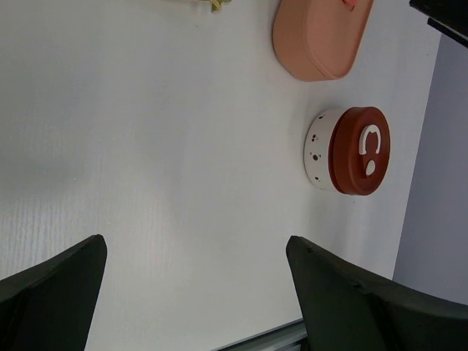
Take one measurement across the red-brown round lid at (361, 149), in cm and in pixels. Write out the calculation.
Actual span ≈ 10.9 cm
Edges: (361, 108), (361, 195)
Span in the image = 195 - 108 = 87 px
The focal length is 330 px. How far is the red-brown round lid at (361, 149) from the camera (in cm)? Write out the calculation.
Depth = focal length × actual span / span in the image = 330 × 10.9 / 87 = 41.3 cm
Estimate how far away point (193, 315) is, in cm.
36.2
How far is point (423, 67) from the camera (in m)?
0.632
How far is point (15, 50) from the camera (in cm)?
21.8
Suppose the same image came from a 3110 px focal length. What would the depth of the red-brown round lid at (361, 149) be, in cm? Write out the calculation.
Depth = focal length × actual span / span in the image = 3110 × 10.9 / 87 = 389.6 cm
